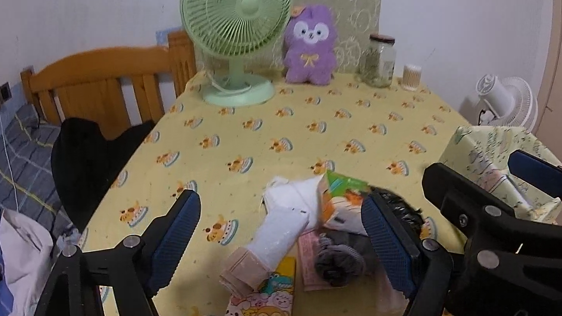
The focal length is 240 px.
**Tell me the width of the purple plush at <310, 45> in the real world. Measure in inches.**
I'd estimate 5.2 in.

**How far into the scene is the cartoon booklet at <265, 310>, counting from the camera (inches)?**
Approximately 5.7 in.

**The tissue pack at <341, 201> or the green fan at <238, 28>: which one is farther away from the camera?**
I'd go with the green fan.

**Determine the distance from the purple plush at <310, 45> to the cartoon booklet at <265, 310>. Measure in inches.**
22.2 in

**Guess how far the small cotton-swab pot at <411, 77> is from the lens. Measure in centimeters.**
Approximately 60.2 cm.

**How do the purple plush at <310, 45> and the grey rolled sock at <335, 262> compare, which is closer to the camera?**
That would be the grey rolled sock.

